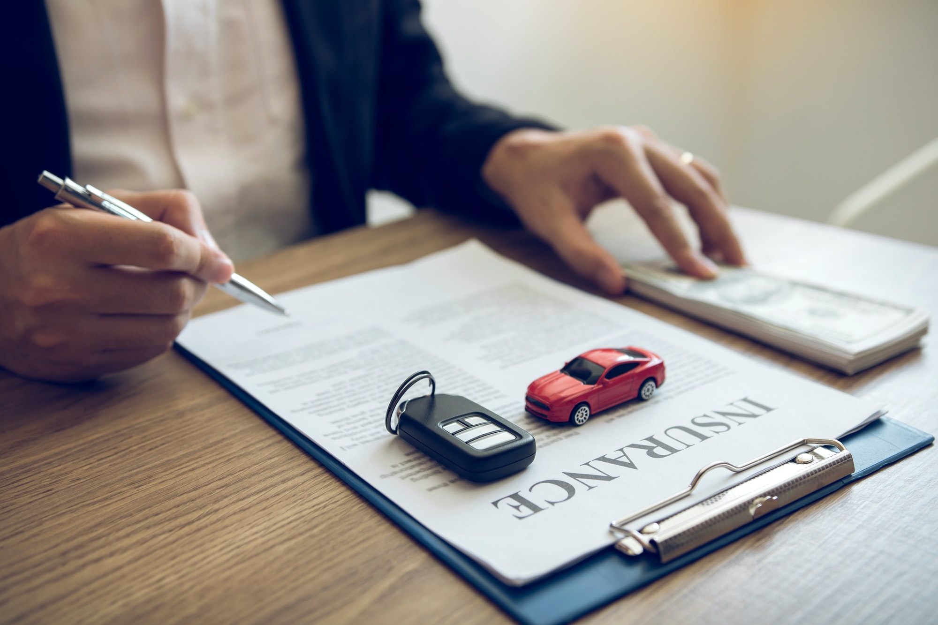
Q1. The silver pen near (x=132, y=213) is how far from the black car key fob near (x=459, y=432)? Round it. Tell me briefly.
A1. 20 cm

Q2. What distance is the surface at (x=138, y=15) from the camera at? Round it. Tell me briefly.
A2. 64 cm from the camera.

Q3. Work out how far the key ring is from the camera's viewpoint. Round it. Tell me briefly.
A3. It's 41 cm away.

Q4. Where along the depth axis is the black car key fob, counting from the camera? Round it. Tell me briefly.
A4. 39 cm from the camera.

